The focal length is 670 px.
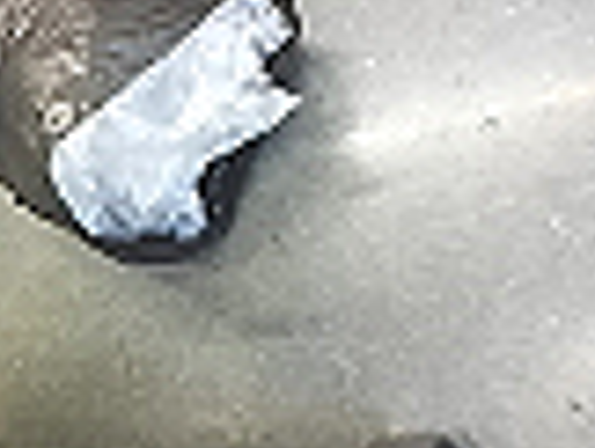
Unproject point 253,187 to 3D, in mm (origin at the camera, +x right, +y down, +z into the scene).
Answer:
(-46, -37, 686)

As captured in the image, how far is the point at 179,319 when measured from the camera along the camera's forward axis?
0.689 metres

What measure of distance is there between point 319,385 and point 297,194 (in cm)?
18.7

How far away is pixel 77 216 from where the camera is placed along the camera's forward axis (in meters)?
0.553

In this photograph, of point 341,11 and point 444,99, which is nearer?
point 444,99

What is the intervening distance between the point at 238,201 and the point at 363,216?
13.5cm

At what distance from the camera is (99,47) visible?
0.529 m

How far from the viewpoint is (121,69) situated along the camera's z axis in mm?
527

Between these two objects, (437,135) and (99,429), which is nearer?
(437,135)

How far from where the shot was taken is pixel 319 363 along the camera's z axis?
616 mm

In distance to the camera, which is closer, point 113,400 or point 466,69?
point 466,69

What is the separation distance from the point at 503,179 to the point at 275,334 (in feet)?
0.805

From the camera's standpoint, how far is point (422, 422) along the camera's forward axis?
22.38 inches

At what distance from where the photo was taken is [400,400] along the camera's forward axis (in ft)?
1.903

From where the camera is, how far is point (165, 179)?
608 mm

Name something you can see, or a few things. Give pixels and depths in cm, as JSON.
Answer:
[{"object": "trash bag", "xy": [121, 91], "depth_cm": 52.4}]

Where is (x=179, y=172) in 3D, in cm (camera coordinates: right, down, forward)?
(-10.9, -4.8, 61.0)

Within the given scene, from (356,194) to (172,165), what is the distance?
17.5 cm
